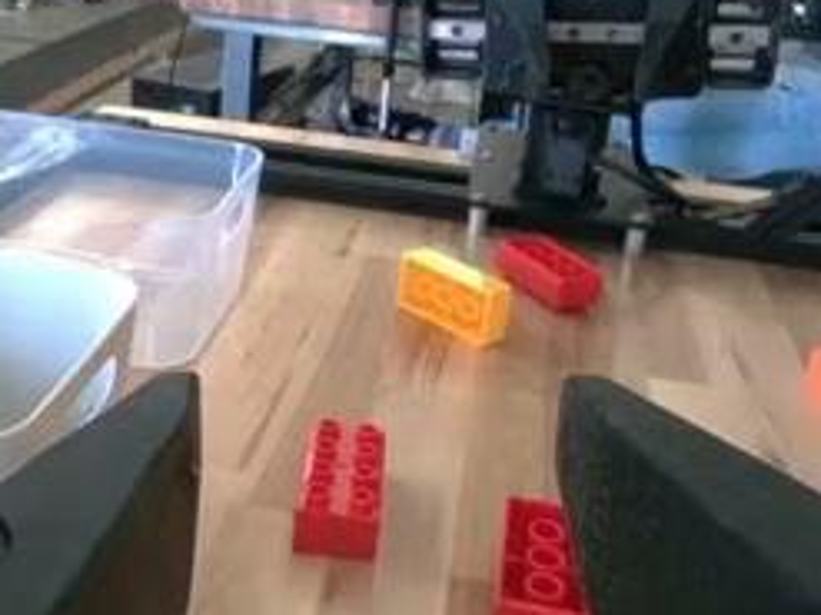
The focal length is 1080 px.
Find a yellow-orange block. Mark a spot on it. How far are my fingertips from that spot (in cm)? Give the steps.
Where the fingertips would meet: at (400, 432), depth ≈ 11.0 cm
Yellow-orange block: at (450, 294), depth ≈ 59.2 cm
Ahead = object depth - fingertip depth = 59.2 - 11.0 = 48.2 cm
Right of the fingertips ≈ 7.2 cm
Down from the fingertips ≈ 0.9 cm
Distance = sqrt(ahead^2 + right^2 + down^2) = sqrt(48.2^2 + 7.2^2 + 0.9^2) = 48.7 cm
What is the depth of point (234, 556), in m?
0.394
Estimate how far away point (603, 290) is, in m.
0.661
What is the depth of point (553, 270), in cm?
63.2
